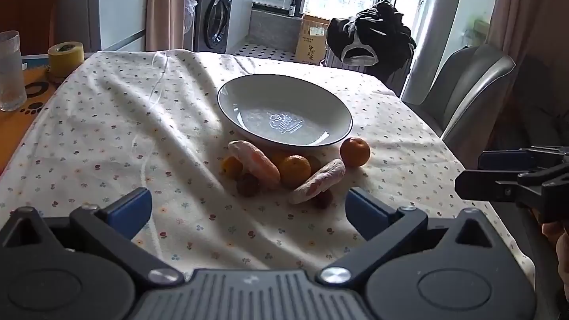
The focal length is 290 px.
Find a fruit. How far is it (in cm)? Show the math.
Position in the image: (355, 149)
Opposite edges: (355, 137), (355, 167)
Size in the image = 167 - 137 = 30 px
Actual size ≈ 4.1 cm
Distance from the camera = focal length · actual size / size in the image = 290 · 4.1 / 30 = 39.6 cm
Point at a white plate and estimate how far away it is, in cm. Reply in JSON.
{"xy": [273, 108], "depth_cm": 48.4}
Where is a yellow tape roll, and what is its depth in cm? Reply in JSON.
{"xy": [67, 55], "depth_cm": 49.2}
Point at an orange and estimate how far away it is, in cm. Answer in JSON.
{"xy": [232, 167], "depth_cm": 34.8}
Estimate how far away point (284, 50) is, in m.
2.95
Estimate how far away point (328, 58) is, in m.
1.45
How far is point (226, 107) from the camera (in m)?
0.43
